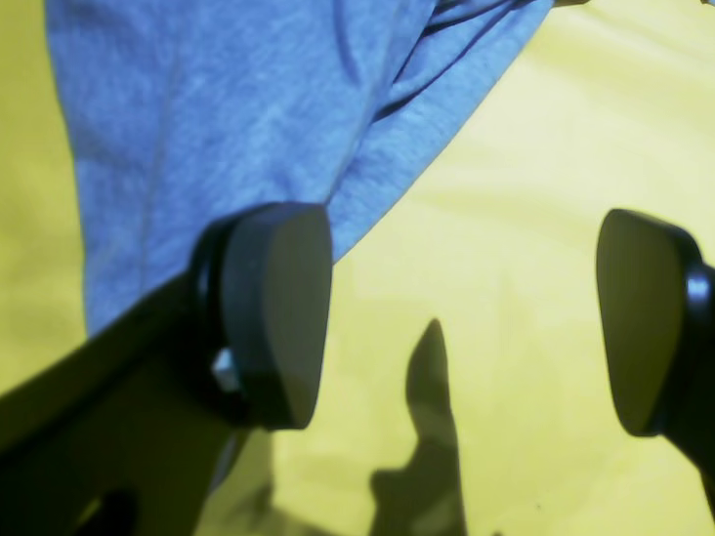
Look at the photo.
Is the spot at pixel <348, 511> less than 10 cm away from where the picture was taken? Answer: No.
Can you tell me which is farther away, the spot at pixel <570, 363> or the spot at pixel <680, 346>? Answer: spot at pixel <570, 363>
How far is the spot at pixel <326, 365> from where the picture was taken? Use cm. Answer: 21.6
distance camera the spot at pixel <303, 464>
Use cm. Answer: 21.3
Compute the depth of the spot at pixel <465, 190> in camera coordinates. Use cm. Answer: 23.4
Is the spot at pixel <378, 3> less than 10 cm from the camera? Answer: No.
